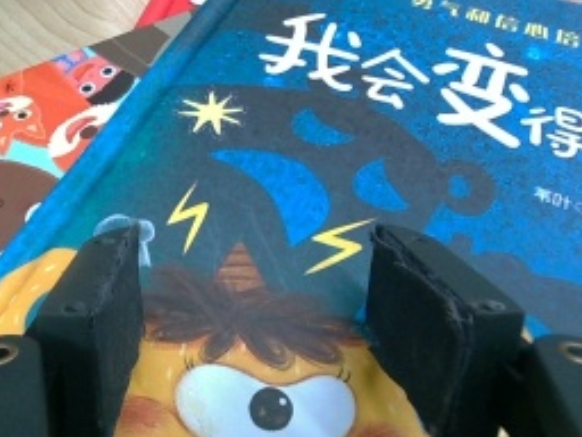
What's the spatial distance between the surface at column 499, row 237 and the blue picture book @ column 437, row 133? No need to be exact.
~3 centimeters
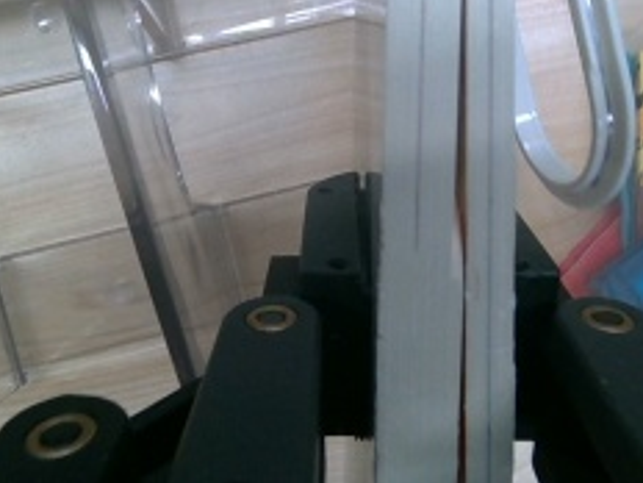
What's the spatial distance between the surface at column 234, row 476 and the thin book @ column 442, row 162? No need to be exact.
~4 centimeters
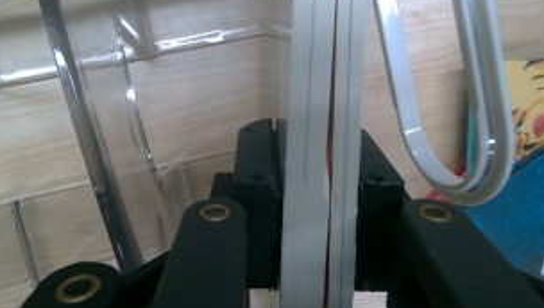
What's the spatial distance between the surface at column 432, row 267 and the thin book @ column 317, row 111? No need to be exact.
~3 centimeters
